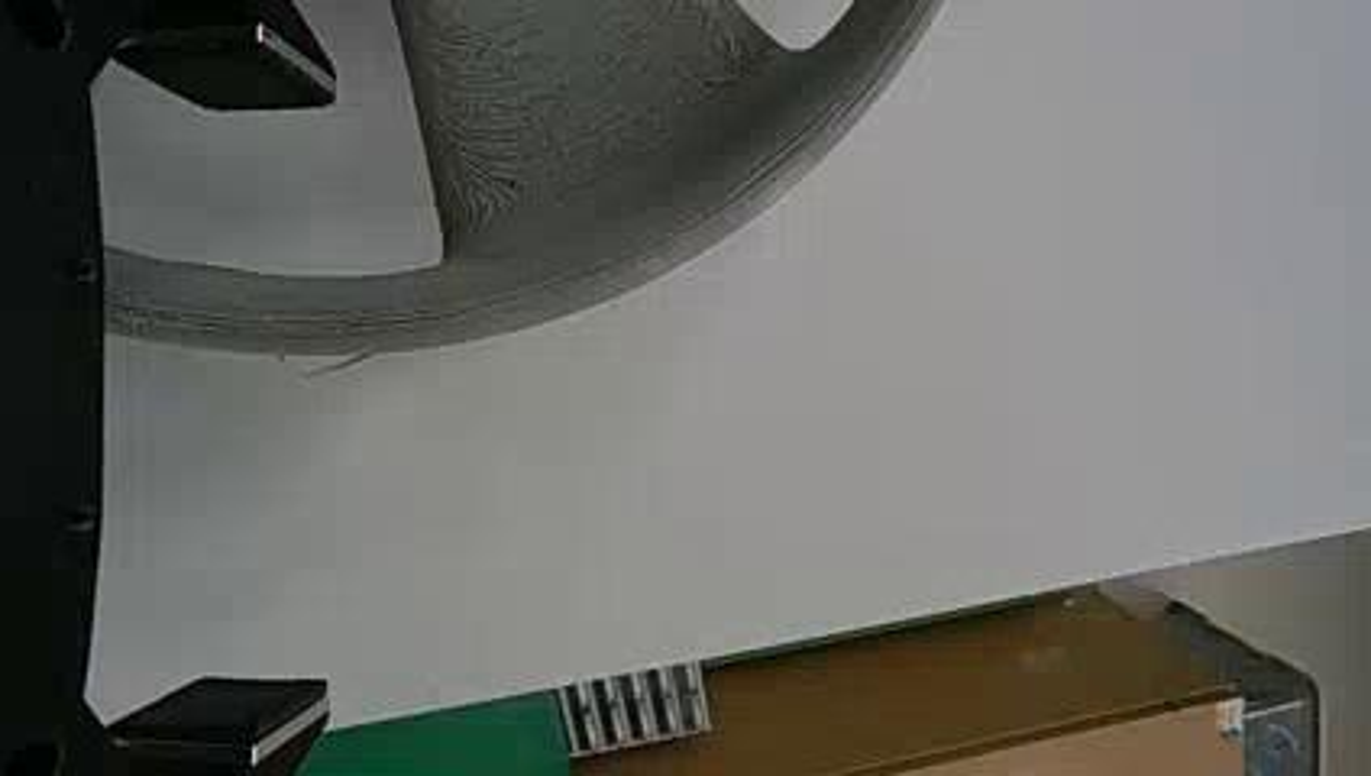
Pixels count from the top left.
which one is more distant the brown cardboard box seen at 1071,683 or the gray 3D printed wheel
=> The brown cardboard box
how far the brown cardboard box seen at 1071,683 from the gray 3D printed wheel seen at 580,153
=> Around 124.3 centimetres
